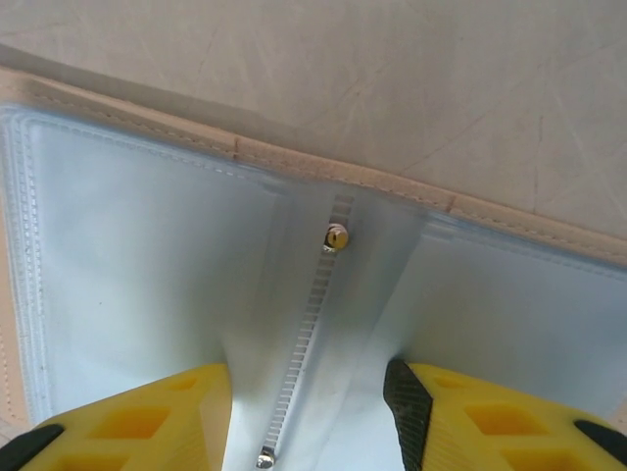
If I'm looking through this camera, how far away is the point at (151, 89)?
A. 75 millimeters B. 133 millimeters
A. 75 millimeters

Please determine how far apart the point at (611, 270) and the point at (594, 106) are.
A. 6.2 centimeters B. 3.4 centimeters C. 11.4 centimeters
B. 3.4 centimeters

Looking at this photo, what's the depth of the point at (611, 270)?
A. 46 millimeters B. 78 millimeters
B. 78 millimeters

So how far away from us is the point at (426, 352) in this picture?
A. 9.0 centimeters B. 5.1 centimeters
A. 9.0 centimeters

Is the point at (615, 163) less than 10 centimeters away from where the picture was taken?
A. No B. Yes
B. Yes

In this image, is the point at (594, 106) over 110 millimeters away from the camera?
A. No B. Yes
A. No

